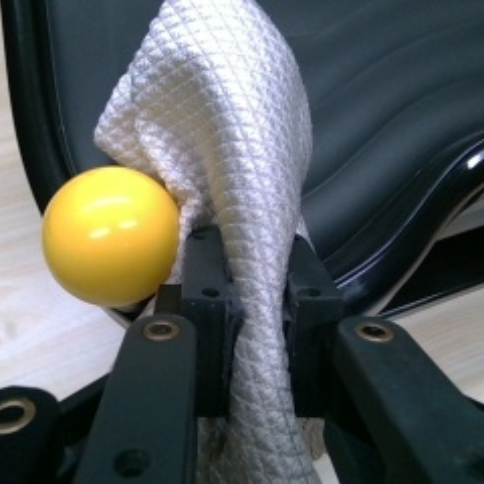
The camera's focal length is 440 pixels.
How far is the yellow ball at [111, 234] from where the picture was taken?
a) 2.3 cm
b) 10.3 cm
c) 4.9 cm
b
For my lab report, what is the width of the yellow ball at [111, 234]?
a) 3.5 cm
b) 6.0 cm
a
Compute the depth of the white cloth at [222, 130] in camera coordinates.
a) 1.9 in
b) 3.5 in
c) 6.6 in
b
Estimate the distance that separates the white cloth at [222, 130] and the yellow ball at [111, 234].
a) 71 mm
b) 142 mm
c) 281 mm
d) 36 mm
d
